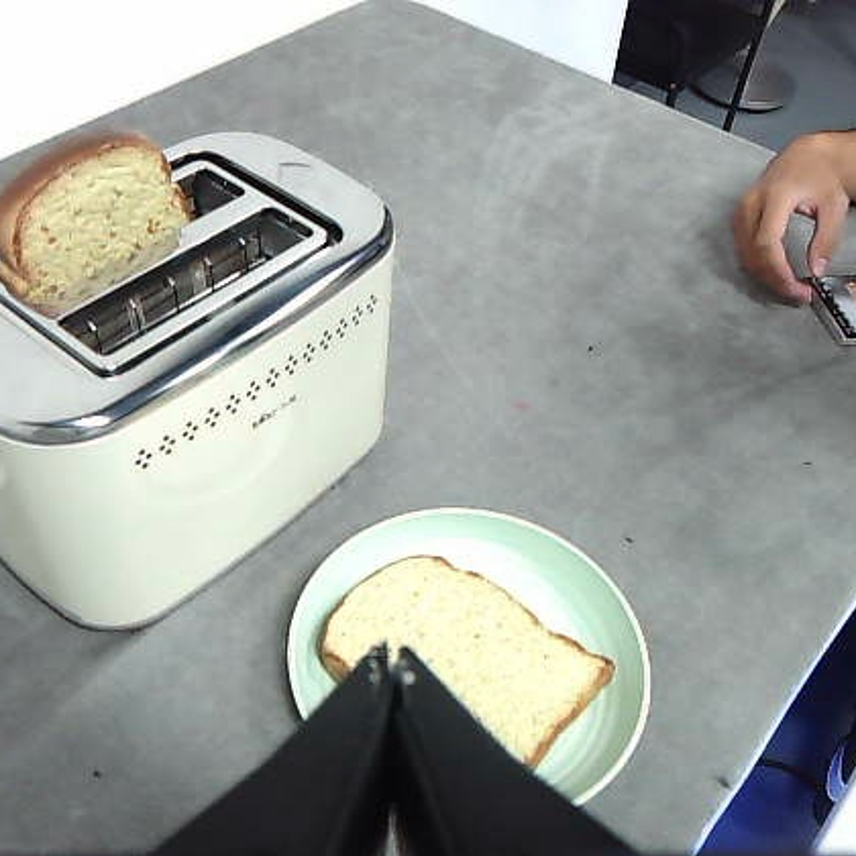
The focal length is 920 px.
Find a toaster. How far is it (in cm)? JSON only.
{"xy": [133, 437], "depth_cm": 41.6}
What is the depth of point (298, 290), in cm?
46.0
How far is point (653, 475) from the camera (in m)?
0.638
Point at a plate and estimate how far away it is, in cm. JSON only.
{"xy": [553, 579], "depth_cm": 56.4}
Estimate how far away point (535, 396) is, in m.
0.682
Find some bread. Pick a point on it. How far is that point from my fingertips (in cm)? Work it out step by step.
Where the fingertips would meet: at (389, 677), depth ≈ 13.3 cm
Bread: at (522, 677), depth ≈ 52.0 cm
Forward = object depth - fingertip depth = 52.0 - 13.3 = 38.7 cm
Right of the fingertips ≈ 7.4 cm
Down from the fingertips ≈ 7.8 cm
Total distance = sqrt(forward^2 + right^2 + down^2) = sqrt(38.7^2 + 7.4^2 + 7.8^2) = 40.2 cm
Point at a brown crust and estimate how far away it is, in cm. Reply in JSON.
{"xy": [541, 753], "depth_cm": 49.1}
